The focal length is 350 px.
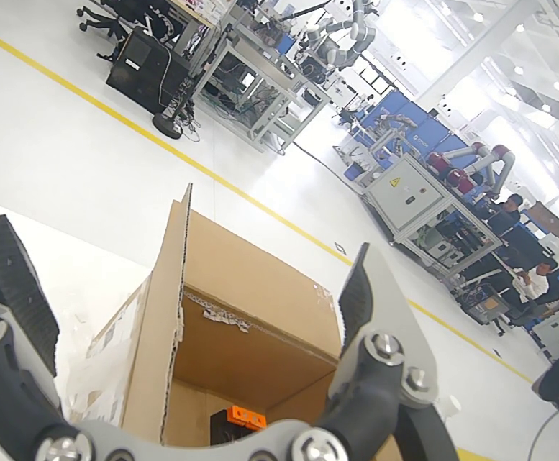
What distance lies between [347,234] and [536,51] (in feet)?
18.925

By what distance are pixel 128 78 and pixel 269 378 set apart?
2.527 metres

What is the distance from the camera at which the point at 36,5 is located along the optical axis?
2.344 meters

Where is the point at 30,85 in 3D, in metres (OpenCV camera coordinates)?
(-1.386, -0.831, 1.667)

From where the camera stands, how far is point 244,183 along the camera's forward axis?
289.0 centimetres

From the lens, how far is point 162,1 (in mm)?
2567

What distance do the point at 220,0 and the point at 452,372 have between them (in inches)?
140.07

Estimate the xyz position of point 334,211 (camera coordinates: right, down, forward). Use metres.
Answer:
(0.602, -0.213, 4.140)

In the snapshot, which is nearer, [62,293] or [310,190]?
[62,293]

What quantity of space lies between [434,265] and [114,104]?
441.5 cm

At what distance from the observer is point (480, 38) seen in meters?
6.373

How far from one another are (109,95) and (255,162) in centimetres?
155.3

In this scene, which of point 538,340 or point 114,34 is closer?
point 114,34

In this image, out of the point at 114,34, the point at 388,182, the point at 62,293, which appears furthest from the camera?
the point at 388,182

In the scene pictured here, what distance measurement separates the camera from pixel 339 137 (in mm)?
6877

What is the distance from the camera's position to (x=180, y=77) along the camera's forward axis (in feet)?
8.073

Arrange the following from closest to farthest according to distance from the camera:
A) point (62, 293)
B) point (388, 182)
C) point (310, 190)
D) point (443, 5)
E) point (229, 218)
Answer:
point (62, 293), point (229, 218), point (310, 190), point (388, 182), point (443, 5)

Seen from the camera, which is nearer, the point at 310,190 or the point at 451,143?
the point at 310,190

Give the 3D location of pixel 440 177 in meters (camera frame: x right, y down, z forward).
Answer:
(2.214, -0.743, 5.348)

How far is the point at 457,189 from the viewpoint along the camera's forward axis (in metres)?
5.171

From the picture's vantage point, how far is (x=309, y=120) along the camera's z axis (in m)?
4.215

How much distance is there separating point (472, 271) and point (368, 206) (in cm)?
156.1

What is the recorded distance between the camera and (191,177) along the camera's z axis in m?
2.301
